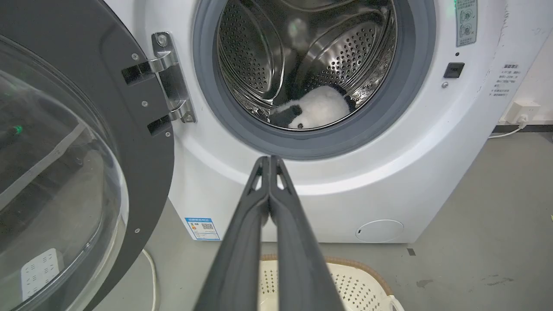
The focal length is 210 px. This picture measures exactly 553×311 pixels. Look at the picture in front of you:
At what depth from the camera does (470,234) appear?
61.1 centimetres

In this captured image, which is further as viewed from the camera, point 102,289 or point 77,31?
point 102,289

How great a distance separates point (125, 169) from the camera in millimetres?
293

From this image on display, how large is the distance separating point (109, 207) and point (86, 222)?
0.050 meters

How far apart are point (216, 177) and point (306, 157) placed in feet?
0.633

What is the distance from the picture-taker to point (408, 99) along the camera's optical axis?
0.334 m

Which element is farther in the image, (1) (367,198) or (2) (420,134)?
(1) (367,198)

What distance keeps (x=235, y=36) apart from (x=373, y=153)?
1.098 feet

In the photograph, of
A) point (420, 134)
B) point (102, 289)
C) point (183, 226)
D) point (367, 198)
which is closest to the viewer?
point (102, 289)

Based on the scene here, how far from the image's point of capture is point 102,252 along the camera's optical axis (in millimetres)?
240

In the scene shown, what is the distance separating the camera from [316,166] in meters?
0.434

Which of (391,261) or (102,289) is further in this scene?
(391,261)

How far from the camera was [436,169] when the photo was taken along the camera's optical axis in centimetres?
39.6

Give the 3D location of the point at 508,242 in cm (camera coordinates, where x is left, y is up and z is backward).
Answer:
(-68.2, -22.9, -58.3)

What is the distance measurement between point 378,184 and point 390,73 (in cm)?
21.0

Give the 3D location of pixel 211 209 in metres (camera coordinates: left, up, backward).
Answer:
(0.159, -0.110, -0.522)

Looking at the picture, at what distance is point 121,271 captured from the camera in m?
0.323

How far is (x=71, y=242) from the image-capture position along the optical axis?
0.280 metres

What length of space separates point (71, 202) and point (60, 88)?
14.6cm

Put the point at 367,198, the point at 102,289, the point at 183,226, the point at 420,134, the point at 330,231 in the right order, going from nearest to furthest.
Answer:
the point at 102,289, the point at 420,134, the point at 367,198, the point at 330,231, the point at 183,226

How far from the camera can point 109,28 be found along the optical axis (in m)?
0.229

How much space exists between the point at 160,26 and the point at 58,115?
0.578ft

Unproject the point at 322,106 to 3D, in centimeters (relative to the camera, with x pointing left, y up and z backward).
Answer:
(-10.9, 13.7, -49.6)
